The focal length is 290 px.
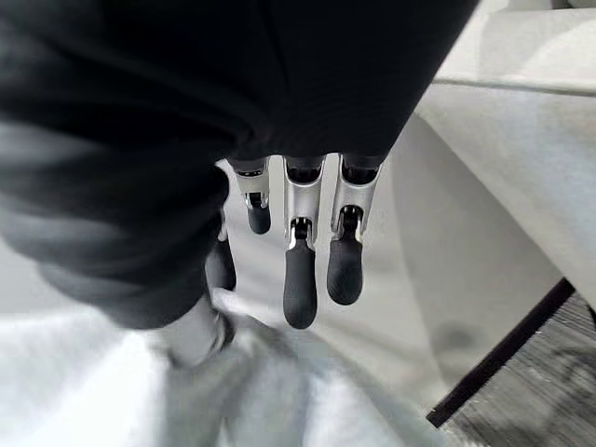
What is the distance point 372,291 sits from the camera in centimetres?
62.0

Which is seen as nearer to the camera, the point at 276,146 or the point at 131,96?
the point at 131,96

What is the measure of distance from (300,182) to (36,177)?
0.10 metres

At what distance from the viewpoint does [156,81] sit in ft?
0.16

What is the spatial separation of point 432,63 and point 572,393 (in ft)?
2.40

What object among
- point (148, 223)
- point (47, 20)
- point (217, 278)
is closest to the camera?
point (47, 20)

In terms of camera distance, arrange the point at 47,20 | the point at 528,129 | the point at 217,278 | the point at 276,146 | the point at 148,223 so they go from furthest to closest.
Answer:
the point at 528,129 → the point at 217,278 → the point at 276,146 → the point at 148,223 → the point at 47,20

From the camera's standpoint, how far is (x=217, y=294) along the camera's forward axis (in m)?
0.15

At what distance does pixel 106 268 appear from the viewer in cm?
6.7

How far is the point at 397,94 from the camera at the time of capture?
71mm

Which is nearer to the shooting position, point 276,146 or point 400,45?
point 400,45

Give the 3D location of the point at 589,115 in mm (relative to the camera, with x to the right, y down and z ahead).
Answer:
(182, -73, 172)

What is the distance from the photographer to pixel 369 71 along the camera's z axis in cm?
6.2

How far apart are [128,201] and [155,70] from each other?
0.02 meters

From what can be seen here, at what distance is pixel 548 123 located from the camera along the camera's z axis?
19.6cm

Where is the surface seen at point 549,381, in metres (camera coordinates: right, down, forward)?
(0.499, 0.270, 0.548)

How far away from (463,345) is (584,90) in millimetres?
651

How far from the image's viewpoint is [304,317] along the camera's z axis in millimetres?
129

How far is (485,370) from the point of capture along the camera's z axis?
63.6 centimetres

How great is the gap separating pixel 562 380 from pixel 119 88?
0.78 meters

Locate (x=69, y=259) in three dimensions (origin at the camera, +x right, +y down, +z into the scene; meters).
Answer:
(-0.046, 0.005, 0.063)

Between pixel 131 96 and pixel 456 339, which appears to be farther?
pixel 456 339

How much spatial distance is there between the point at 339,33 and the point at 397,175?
20.51 inches
